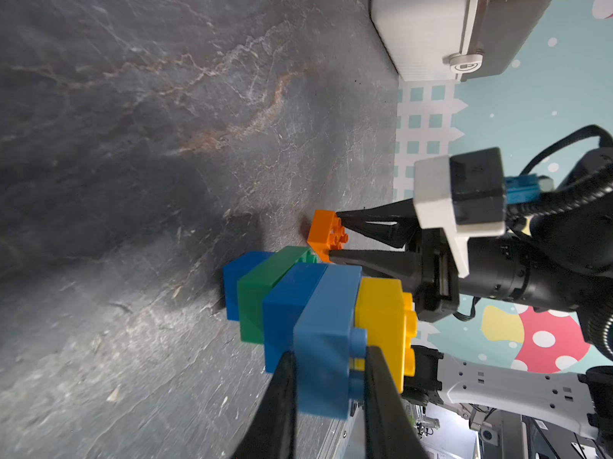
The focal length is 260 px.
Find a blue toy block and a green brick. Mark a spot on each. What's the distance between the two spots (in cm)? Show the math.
Blue toy block: at (286, 300), depth ≈ 11.1 cm
Green brick: at (263, 278), depth ≈ 13.0 cm
Offset in the image plane ≈ 1.6 cm
Depth offset = 13.0 - 11.1 = 1.9 cm
Total distance = √(offset in the image plane² + depth offset²) = √(1.6² + 1.9²) = 2.5 cm
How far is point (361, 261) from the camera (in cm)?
22.1
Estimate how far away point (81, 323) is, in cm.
9.3
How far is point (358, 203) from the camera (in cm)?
40.0
